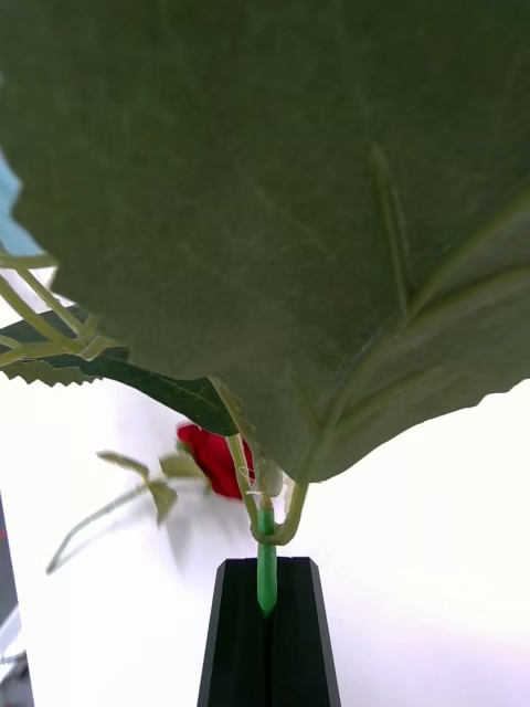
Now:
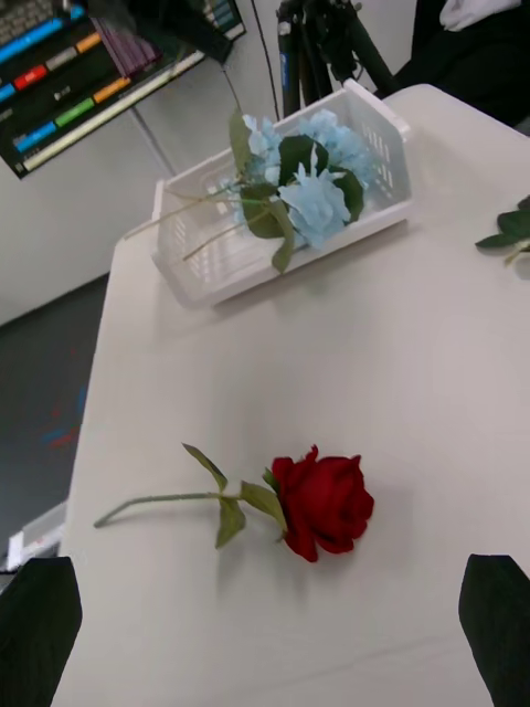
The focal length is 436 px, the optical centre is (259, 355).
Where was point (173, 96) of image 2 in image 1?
out of view
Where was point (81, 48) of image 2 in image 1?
out of view
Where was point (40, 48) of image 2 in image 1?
out of view
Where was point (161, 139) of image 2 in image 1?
out of view
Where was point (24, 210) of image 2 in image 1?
out of view
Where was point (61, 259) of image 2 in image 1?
out of view
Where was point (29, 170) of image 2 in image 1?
out of view
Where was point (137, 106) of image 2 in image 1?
out of view
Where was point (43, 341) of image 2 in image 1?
out of view
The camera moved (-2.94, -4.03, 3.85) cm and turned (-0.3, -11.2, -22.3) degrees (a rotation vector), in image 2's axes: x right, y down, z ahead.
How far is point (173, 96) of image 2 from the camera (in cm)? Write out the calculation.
Match in image 1: out of view, so can't triangulate
Depth by eye ≈ 185.8 cm
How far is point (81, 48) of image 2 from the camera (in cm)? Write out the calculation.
Match in image 1: out of view, so can't triangulate
Depth by eye ≈ 144.1 cm
